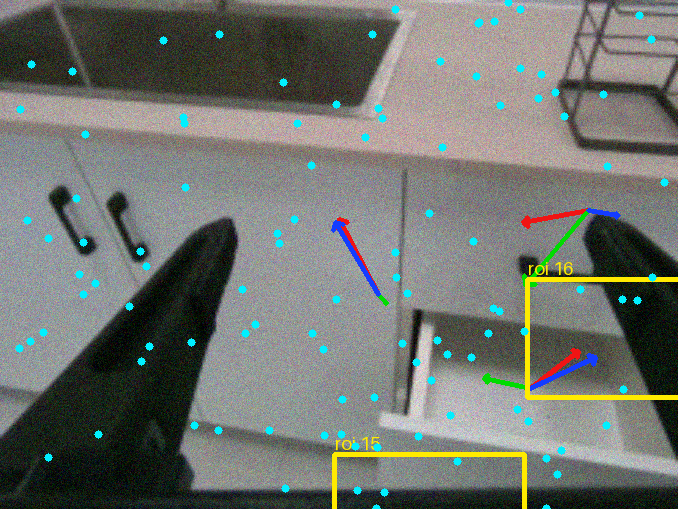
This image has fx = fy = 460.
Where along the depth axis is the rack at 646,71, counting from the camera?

59.6 cm

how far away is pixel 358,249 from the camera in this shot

54.5 cm

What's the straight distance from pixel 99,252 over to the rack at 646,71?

78.9 cm

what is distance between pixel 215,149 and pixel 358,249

18.9 cm

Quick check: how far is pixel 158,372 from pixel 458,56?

66.7 cm

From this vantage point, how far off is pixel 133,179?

55.6 cm

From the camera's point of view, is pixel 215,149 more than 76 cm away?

no

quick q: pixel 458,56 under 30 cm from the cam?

no

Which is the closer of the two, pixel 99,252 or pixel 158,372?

pixel 158,372

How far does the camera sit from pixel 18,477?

6.7 cm

